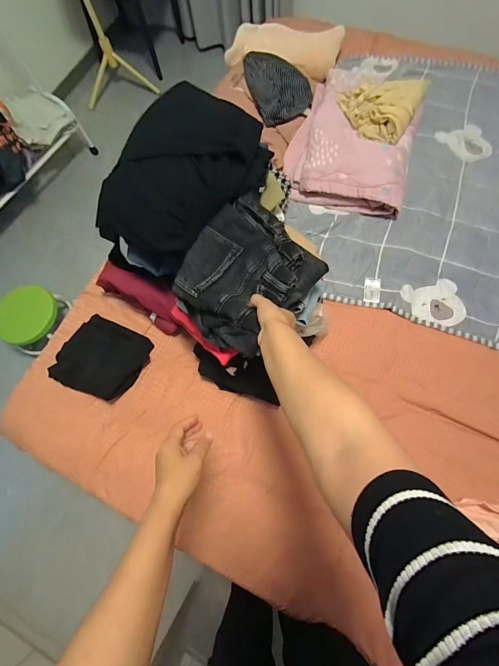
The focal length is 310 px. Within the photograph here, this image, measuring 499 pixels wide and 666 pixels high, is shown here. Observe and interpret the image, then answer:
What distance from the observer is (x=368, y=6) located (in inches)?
62.67

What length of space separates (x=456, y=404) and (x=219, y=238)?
26.42 inches

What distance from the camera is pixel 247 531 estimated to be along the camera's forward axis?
69.3 centimetres

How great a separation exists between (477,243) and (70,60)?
2338 mm

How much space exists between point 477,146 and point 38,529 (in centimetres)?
210.5

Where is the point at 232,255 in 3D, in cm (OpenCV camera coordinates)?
(-3.2, -14.8, 59.7)

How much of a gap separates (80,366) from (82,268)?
3.754 feet

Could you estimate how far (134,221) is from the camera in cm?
65.3

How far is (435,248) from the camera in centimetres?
88.6

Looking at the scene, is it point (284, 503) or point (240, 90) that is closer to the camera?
point (284, 503)

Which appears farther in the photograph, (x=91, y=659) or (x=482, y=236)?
(x=482, y=236)

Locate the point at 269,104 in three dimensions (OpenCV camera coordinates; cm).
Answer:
(5.8, -66.2, 90.1)

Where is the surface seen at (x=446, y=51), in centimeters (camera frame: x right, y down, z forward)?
(75.6, -108.1, 119.5)

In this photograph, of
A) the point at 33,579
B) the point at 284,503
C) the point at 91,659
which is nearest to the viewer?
the point at 91,659

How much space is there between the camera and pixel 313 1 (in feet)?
5.390

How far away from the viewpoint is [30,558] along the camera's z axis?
119.1 centimetres

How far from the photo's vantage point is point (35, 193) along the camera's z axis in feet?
5.650

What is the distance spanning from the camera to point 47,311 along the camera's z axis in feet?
4.104

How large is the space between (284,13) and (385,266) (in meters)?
1.768

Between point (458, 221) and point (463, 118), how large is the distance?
442mm

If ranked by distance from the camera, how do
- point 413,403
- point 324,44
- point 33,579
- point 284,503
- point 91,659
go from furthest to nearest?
point 33,579 → point 324,44 → point 413,403 → point 284,503 → point 91,659

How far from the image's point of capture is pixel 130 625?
0.301m

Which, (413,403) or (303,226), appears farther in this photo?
(303,226)
